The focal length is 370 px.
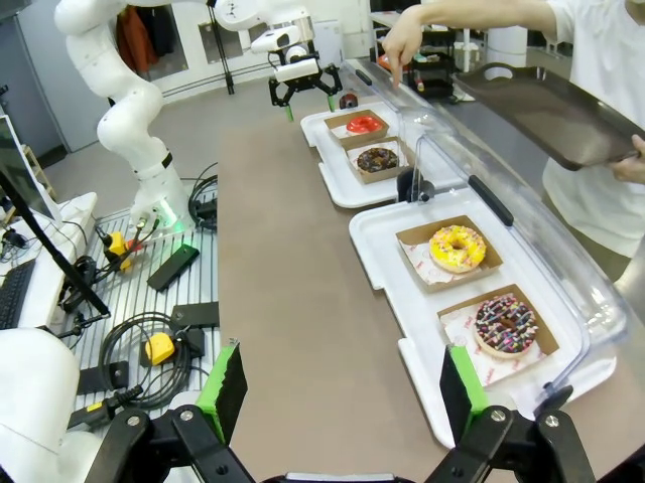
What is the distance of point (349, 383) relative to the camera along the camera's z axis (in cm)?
48.1

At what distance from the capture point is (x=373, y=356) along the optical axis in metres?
0.505

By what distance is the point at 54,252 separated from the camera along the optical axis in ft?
1.798

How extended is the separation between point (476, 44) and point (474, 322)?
360.0 centimetres

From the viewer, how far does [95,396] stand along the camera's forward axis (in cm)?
63.7

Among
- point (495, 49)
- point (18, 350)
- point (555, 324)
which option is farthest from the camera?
point (495, 49)

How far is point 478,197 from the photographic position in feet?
2.288

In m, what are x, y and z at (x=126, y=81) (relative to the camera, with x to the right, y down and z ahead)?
(-0.487, -0.418, 0.743)

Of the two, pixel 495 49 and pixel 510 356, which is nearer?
pixel 510 356

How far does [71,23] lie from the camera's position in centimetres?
53.4

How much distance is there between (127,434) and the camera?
0.265 ft

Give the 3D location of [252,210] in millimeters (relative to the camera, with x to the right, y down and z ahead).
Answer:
(-155, -85, 782)

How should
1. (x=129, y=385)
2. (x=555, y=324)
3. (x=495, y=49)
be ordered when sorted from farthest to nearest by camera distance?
(x=495, y=49)
(x=129, y=385)
(x=555, y=324)

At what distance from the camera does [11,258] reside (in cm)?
92.1

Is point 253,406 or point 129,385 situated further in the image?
point 129,385

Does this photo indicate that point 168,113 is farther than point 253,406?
Yes

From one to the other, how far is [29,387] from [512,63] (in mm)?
3811

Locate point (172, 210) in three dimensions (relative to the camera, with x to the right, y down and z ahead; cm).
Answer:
(-43.1, -11.2, 98.0)

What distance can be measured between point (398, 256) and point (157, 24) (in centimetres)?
429.0

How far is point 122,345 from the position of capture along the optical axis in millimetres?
732

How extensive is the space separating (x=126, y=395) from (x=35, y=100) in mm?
4441

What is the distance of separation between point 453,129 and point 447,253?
215 millimetres

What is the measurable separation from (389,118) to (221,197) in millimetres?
520
